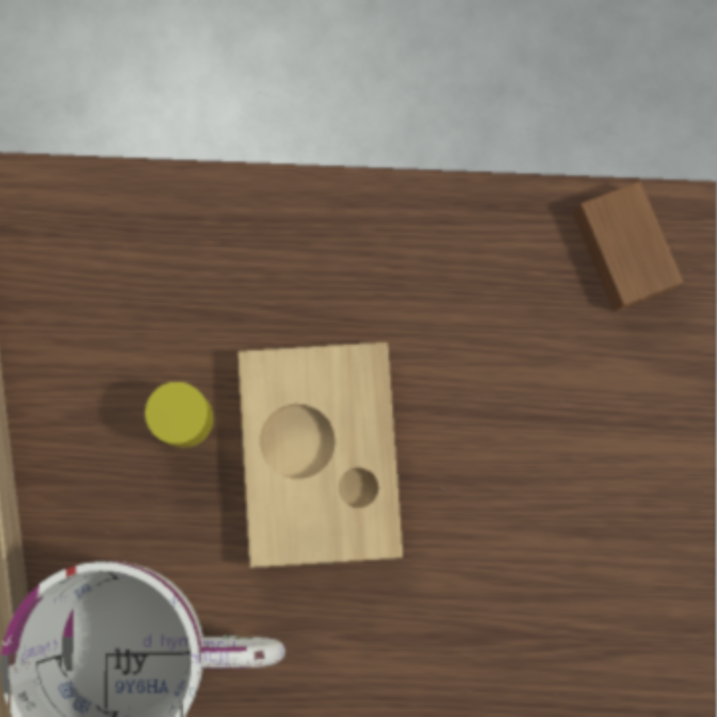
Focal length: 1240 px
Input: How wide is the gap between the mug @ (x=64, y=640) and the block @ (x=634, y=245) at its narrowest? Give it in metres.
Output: 0.252 m
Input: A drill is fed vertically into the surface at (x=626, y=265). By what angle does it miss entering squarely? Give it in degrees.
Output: 0 deg
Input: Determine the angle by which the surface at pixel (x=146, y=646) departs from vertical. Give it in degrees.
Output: 90 deg
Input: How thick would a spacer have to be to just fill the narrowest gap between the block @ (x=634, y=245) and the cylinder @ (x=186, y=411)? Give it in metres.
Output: 0.225 m
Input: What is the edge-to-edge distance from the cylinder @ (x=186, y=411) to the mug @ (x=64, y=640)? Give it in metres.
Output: 0.064 m
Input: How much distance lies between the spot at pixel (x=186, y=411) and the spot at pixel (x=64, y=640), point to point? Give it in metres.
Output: 0.141 m
